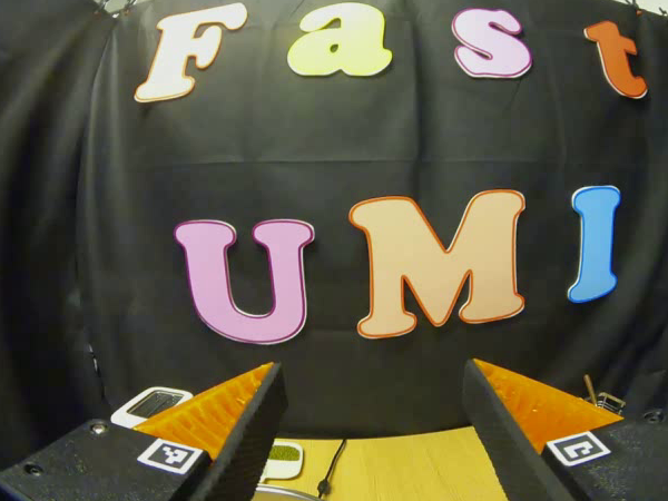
how far between pixel [399, 166] and pixel [373, 402]
(Unit: cm) Leave out the unit.

56.9

What is the distance between the white toaster at pixel [151, 403] and the small dish at pixel [283, 457], measured point to point (cm)? Leave out the unit.

30.4

Tell me the distance from the camera to the small dish at pixel [283, 457]. (Unit: cm) Leave out the unit.

65.4

What distance separates pixel [385, 166] from the camera (cm)? Leave out the unit.

66.3

From the camera, how far is the white toaster at pixel [151, 403] (cm)? Leave out the unit.

62.8

Could you estimate how far pixel [529, 359] is from the camera (cm)? Leave out the unit.

68.6

In the actual world, pixel [304, 333] is how far from pixel [385, 166] (cm)? Leave out the unit.

40.9

